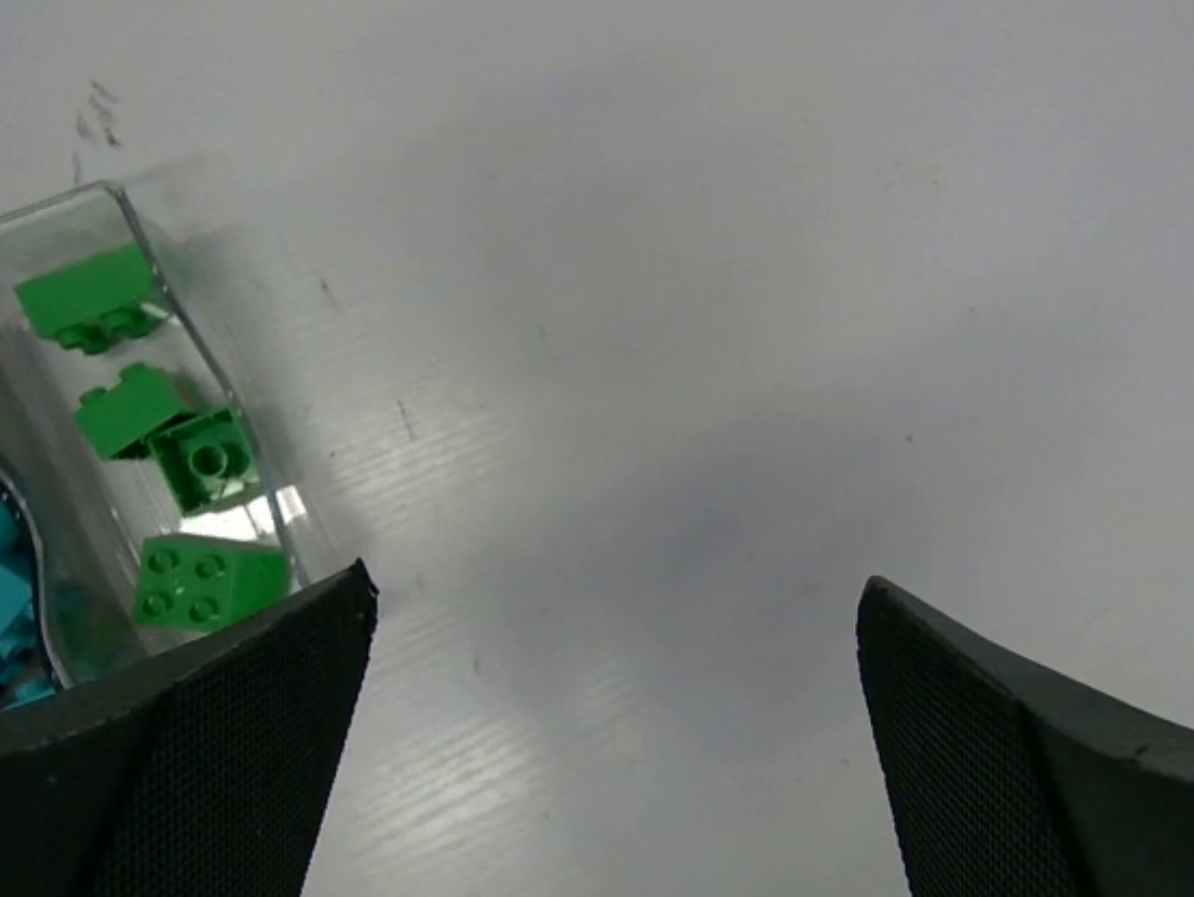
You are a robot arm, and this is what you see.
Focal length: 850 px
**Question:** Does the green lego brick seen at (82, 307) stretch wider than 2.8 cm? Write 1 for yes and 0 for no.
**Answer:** 1

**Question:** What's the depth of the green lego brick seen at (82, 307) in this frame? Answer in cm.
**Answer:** Maybe 28.8 cm.

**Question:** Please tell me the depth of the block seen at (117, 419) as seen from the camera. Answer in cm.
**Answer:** 29.0 cm, roughly.

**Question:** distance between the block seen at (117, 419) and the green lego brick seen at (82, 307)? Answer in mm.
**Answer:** That's roughly 40 mm.

